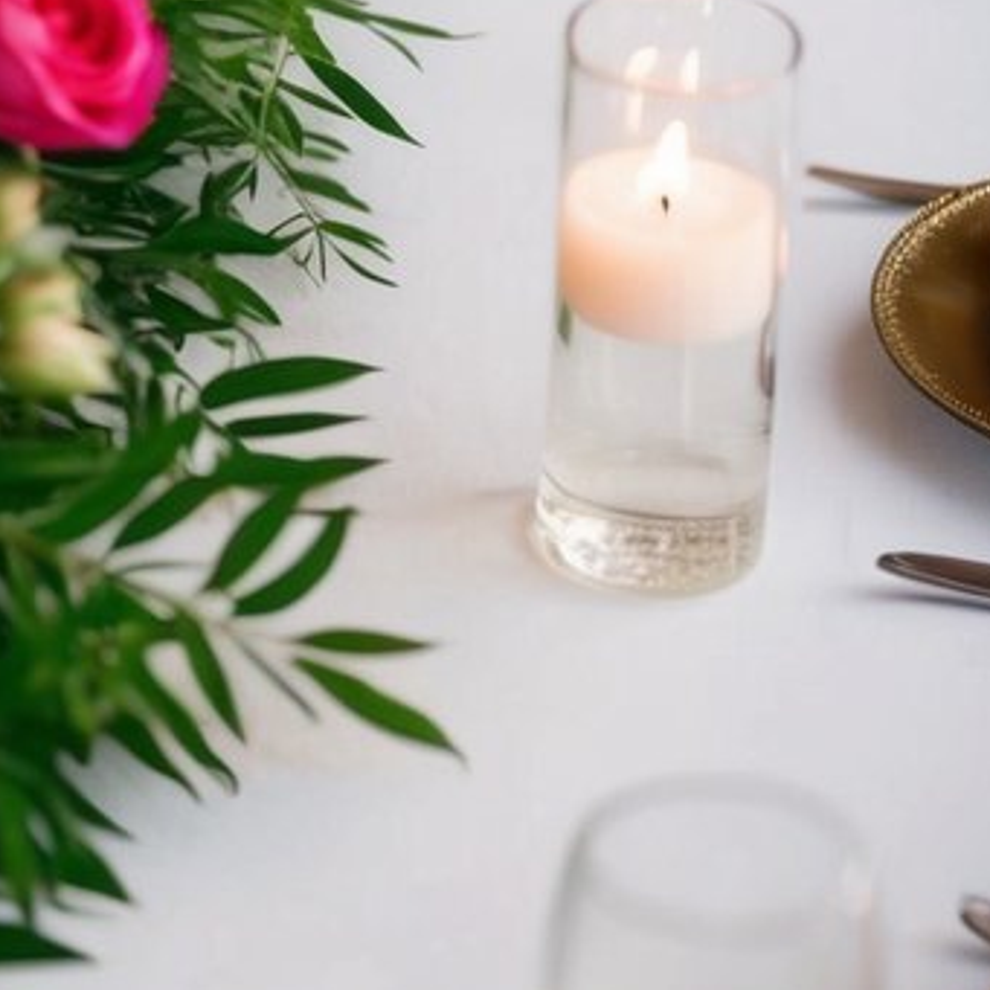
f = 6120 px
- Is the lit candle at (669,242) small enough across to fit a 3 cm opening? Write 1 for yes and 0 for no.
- 0
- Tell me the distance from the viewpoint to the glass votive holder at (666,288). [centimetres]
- It's roughly 150.0 cm from the lens.
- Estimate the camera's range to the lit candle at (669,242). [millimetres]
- About 1500 mm from the camera.
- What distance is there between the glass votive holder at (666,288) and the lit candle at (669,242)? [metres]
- Best guess: 0.011 m.
